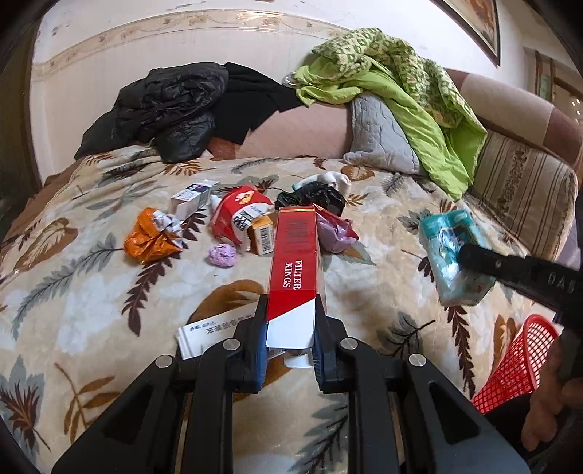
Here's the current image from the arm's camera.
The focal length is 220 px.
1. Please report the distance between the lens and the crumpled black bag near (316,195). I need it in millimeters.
304 mm
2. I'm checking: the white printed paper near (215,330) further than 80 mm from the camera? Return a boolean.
True
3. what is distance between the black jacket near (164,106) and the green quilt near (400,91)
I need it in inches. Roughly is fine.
30 in
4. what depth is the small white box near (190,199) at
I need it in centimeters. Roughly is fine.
30 cm
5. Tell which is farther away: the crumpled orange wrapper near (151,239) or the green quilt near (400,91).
The green quilt
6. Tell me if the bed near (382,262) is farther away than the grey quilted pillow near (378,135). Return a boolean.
False
